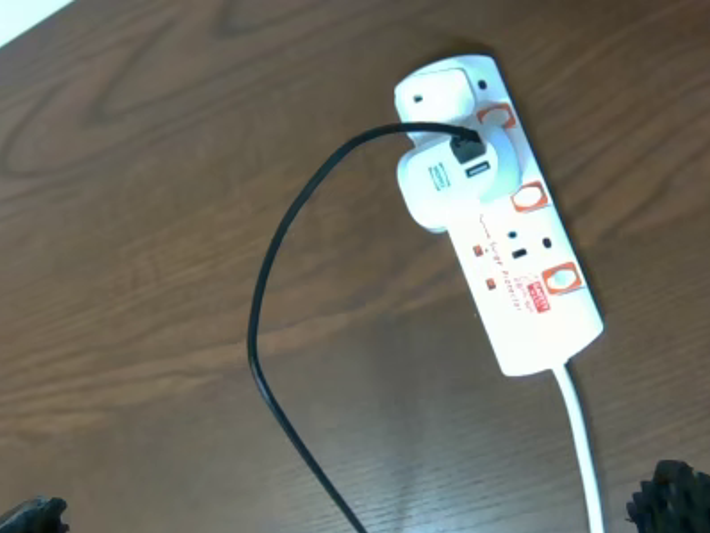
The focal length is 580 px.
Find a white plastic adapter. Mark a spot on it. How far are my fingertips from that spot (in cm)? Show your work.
Where the fingertips would meet: at (330, 530), depth ≈ 9.5 cm
White plastic adapter: at (473, 202), depth ≈ 33.3 cm
Forward = object depth − fingertip depth = 33.3 − 9.5 = 23.8 cm
Right of the fingertips ≈ 8.2 cm
Down from the fingertips ≈ -10.2 cm
Distance = √(forward² + right² + down²) = √(23.8² + 8.2² + (-10.2)²) = 27.2 cm
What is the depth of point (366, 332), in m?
0.41
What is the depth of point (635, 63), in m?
0.36
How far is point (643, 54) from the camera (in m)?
0.36
